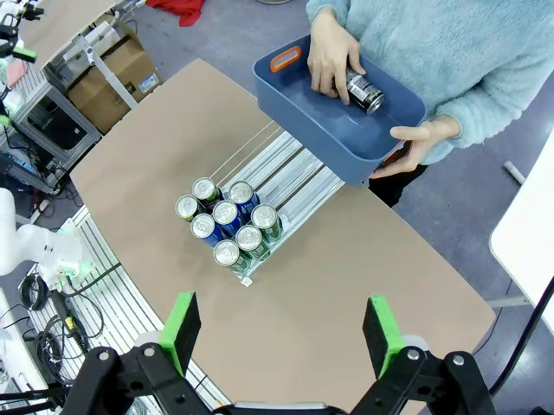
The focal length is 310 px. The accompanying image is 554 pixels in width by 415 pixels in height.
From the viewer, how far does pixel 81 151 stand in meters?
1.814

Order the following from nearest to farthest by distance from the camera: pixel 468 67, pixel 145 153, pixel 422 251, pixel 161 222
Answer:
pixel 468 67
pixel 422 251
pixel 161 222
pixel 145 153

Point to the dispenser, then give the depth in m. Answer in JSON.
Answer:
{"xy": [290, 177], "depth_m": 0.778}

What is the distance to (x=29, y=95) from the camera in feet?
4.138

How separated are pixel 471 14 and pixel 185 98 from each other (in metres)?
0.813

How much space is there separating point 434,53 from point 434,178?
141.6 cm

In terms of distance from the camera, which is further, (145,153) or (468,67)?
(145,153)

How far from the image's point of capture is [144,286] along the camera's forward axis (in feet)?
2.443

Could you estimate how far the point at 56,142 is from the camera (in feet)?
5.710

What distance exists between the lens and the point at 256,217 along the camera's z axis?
0.615m

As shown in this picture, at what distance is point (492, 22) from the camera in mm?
337

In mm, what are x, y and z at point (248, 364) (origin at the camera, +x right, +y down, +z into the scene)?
(-64, 341, 665)

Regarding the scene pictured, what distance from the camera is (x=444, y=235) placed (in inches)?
62.93

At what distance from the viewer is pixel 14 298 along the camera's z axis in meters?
1.691

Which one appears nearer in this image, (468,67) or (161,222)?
(468,67)

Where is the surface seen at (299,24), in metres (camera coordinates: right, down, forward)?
(0.187, -1.490, 2.089)

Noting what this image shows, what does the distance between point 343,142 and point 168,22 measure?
2.605 metres

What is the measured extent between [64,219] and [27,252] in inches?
53.82

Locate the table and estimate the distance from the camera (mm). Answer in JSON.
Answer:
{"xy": [346, 268], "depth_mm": 704}
